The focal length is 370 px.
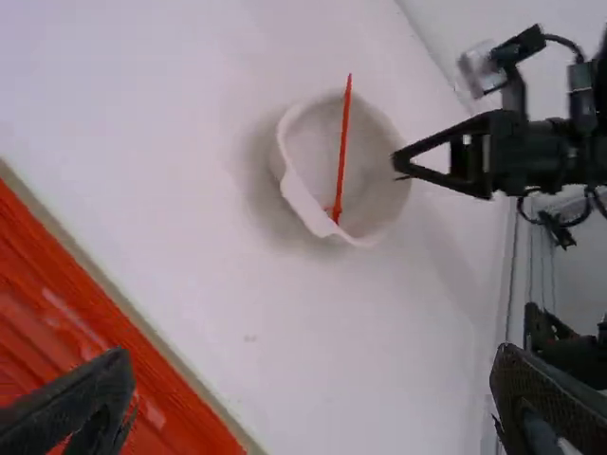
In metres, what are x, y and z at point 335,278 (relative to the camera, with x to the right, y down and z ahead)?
(0.022, 0.044, 0.347)

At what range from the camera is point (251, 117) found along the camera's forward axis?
354 mm

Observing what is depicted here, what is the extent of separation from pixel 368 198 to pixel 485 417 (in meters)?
0.289

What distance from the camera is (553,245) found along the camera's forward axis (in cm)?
81.3

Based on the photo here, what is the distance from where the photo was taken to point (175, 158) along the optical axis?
27.9cm

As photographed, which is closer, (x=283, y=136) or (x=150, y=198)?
(x=150, y=198)

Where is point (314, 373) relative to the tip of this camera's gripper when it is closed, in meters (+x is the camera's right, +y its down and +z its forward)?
(0.002, 0.077, 0.196)

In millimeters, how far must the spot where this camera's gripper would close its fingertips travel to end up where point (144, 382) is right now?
149

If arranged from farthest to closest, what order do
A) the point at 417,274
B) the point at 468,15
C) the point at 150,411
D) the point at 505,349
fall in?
the point at 468,15
the point at 417,274
the point at 150,411
the point at 505,349

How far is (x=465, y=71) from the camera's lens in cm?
33.0

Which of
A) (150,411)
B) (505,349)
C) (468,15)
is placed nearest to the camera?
(505,349)

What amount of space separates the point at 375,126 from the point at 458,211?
25.7 centimetres

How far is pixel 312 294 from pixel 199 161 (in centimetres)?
14.4

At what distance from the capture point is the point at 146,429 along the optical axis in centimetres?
19.3

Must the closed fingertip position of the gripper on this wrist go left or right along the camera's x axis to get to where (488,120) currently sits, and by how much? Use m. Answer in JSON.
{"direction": "right", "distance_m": 0.130}

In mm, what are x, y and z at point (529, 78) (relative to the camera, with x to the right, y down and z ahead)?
(477, -335, 801)

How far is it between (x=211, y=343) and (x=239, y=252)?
0.072 metres

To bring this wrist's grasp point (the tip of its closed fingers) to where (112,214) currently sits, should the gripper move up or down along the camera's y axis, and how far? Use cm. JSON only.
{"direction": "up", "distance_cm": 4.5}

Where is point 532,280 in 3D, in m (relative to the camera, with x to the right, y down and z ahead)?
(0.375, 0.083, 0.624)

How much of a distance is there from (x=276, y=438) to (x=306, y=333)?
3.15 inches

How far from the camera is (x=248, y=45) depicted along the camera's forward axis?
39.3 centimetres

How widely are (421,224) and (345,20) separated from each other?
0.356 m

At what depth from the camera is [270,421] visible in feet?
0.824

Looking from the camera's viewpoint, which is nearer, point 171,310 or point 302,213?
point 171,310

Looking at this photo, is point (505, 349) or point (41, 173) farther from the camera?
point (41, 173)

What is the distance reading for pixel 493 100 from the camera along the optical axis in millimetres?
852

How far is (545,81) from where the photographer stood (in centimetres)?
79.1
